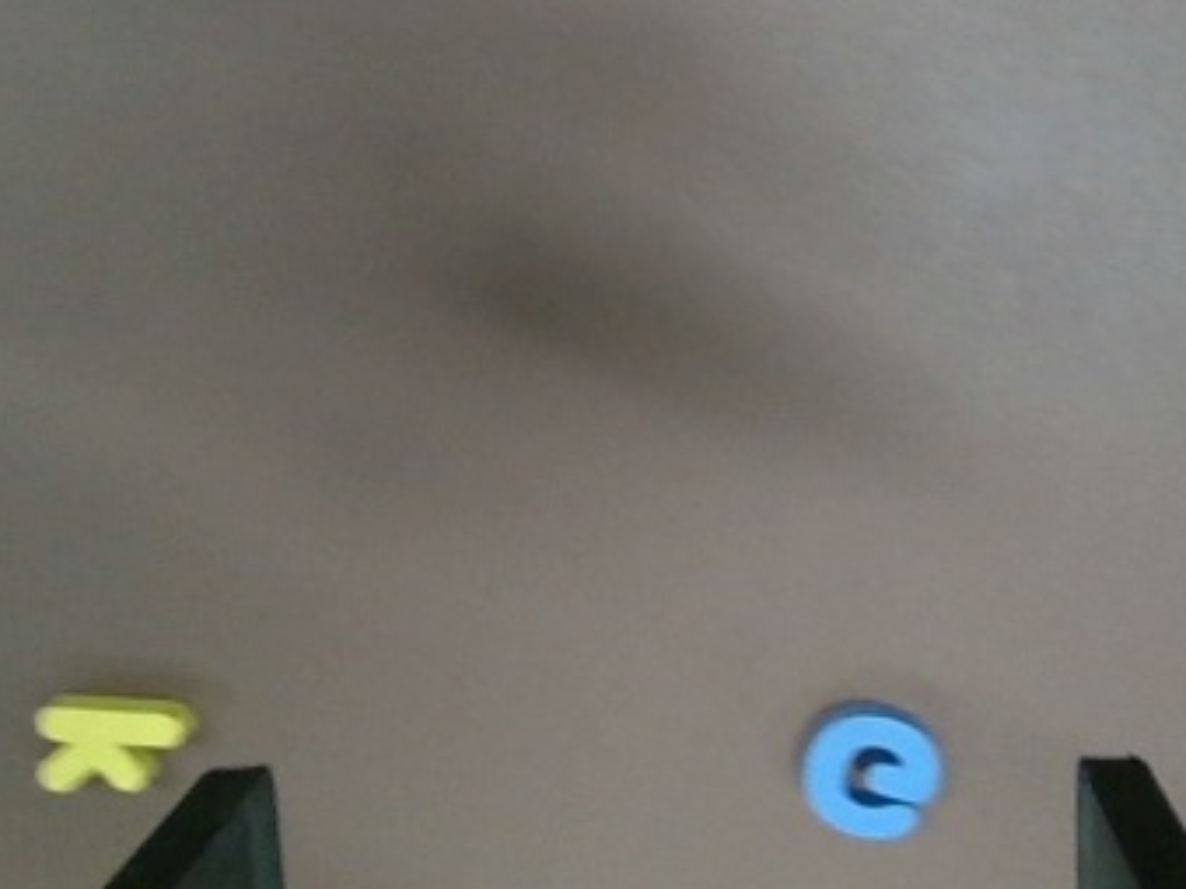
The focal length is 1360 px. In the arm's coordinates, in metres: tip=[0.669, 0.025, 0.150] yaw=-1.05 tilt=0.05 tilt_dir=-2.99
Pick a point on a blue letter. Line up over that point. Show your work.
Blue letter: at (876, 764)
Going straight down, the gripper lands at: (728, 439)
Offset right in the picture ≈ 0.034 m
Offset up in the picture ≈ -0.079 m
Picture right, in the arm's axes = (cos(yaw), sin(yaw)) = (cos(-1.05), sin(-1.05)) = (0.498, -0.867)
Picture up, in the arm's axes = (-sin(yaw), cos(yaw)) = (0.867, 0.498)
Move = offset right · picture right + offset up · picture up = 0.034 · (0.498, -0.867) + (-0.079) · (0.867, 0.498) = (-0.052, -0.069) m
Target = tip + move = (0.669, 0.025) + (-0.052, -0.069) = (0.617, -0.044) m
Distance to move = √((-0.052)² + (-0.069)²) = 0.086 m
Already lined up (within 0.02 m)? 0.086 ≥ 0.02, so no
